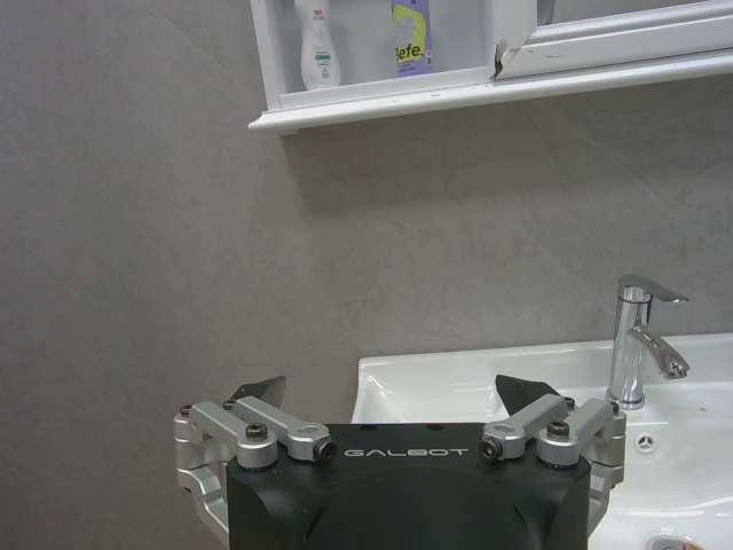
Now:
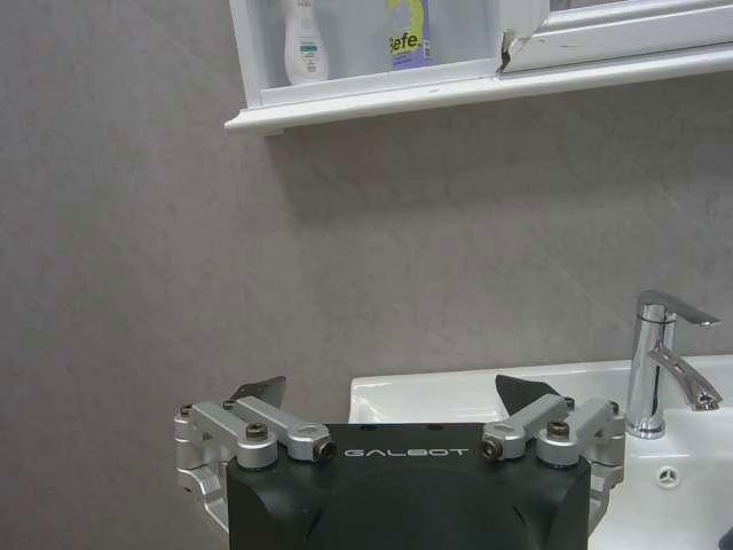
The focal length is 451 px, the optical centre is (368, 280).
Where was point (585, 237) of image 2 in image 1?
[573, 228]
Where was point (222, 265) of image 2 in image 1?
[240, 254]
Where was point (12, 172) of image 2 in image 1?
[45, 169]
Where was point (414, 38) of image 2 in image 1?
[417, 48]
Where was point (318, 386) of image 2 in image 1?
[328, 367]
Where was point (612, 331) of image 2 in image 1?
[597, 314]
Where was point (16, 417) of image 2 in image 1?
[45, 398]
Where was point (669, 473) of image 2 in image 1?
[647, 439]
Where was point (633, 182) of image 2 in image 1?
[616, 178]
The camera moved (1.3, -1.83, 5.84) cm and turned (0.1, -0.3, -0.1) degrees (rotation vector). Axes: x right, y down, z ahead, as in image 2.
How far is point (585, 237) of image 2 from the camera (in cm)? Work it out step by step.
Same point in image 1: (573, 228)
Lens distortion: small
With the camera's turn undone = (573, 228) rotated by (-0.1, 0.3, 0.1) degrees = (576, 229)
Disparity in x = 576 - 585 = -9 px, too small to triangulate
Depth by eye: about 59.8 cm
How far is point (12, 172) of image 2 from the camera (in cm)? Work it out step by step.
Same point in image 1: (45, 169)
Lens distortion: small
With the camera's turn undone = (45, 169) rotated by (-0.1, 0.3, 0.1) degrees = (49, 170)
Disparity in x = 49 - 12 = 37 px
Pixels from centre = 49 - 368 = -319 px
Depth = (focal length * move right - pixels from centre * move ahead) / disparity = (451 * 1.3 - (-319) * 5.84) / 37 = (586.3 - (-1862.96)) / 37 = 2449.26 / 37 = 66.2 cm
